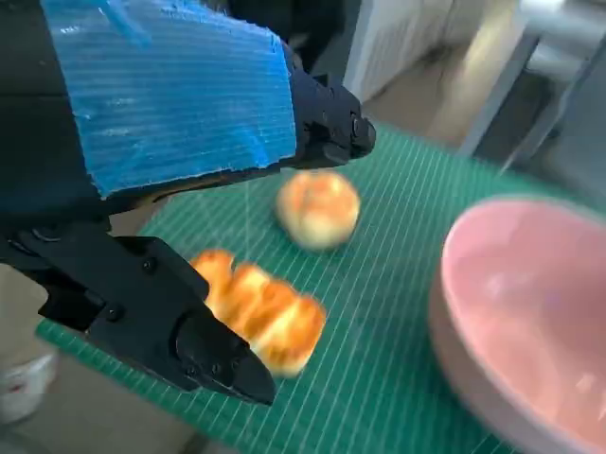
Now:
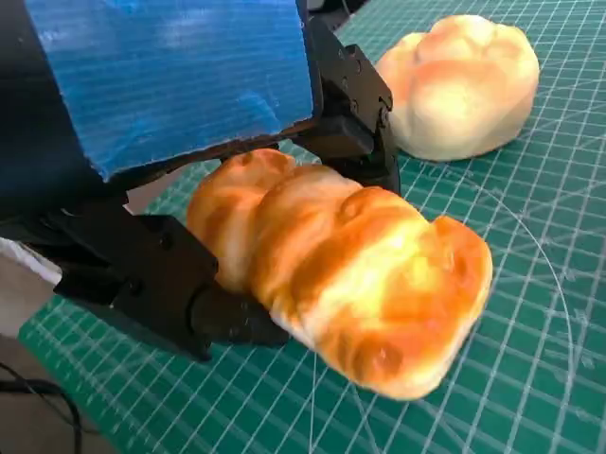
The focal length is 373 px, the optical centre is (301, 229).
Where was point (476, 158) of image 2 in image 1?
[326, 248]
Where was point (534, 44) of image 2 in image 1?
[362, 183]
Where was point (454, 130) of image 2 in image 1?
[318, 235]
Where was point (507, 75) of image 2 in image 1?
[345, 215]
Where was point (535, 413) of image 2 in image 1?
[334, 370]
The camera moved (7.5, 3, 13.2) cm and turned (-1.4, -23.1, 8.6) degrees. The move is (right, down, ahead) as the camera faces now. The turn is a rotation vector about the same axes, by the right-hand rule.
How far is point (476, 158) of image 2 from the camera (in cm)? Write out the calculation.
Match in image 1: (326, 248)
Lens distortion: small
With the camera's turn undone = (326, 248) rotated by (1.4, 23.1, -8.6) degrees = (492, 224)
Disparity in y = 224 − 158 = 66 px
Pixels from centre = 224 − 229 = -5 px
Depth = (focal length × move down − pixels from centre × move ahead) / disparity = (373 × 3 − (-5) × 13.2) / 66 = (1119 − (-66)) / 66 = 1185 / 66 = 18.0 cm
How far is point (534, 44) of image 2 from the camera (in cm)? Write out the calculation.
Match in image 1: (362, 183)
Lens distortion: small
With the camera's turn undone = (362, 183) rotated by (1.4, 23.1, -8.6) degrees = (527, 143)
Disparity in y = 143 − 44 = 99 px
Pixels from centre = 143 − 229 = -86 px
Depth = (focal length × move down − pixels from centre × move ahead) / disparity = (373 × 3 − (-86) × 13.2) / 99 = (1119 − (-1135.2)) / 99 = 2254.2 / 99 = 22.8 cm
